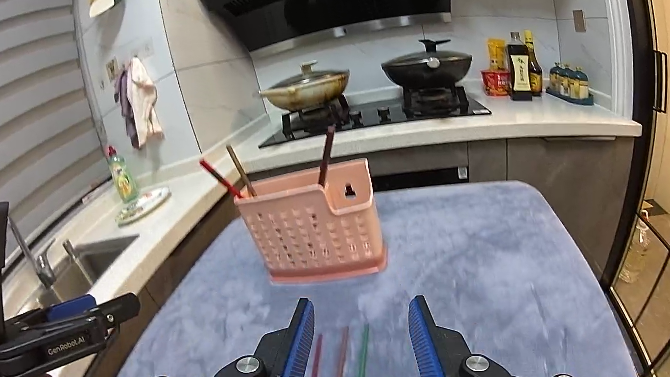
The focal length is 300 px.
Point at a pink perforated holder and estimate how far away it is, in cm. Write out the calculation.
Location: (308, 231)
Edges: (298, 171), (322, 280)
Span in the image = √((322 - 298)² + (280 - 171)²) = 112 px
True span ≈ 16.1 cm
Depth = focal length · true span / span in the image = 300 · 16.1 / 112 = 43.1 cm
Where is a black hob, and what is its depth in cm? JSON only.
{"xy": [444, 102], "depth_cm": 95.2}
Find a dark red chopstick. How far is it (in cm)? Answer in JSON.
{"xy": [205, 164], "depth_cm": 34.1}
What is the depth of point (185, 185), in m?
0.82
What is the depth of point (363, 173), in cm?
40.2
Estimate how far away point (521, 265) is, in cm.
37.0
